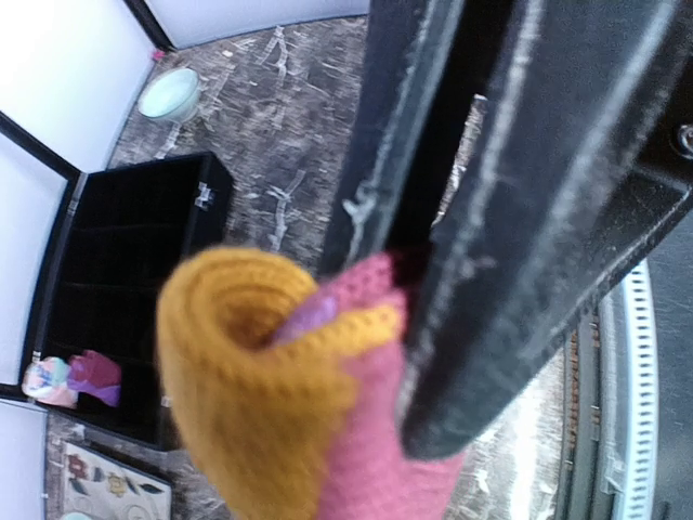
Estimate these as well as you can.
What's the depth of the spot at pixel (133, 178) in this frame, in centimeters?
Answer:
45.7
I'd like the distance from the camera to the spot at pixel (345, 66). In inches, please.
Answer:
21.2
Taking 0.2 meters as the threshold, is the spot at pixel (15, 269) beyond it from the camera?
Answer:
Yes
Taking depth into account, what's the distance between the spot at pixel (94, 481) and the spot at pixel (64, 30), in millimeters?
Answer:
724
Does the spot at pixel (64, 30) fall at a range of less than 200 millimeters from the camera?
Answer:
No
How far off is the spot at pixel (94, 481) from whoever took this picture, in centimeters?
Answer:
37.3
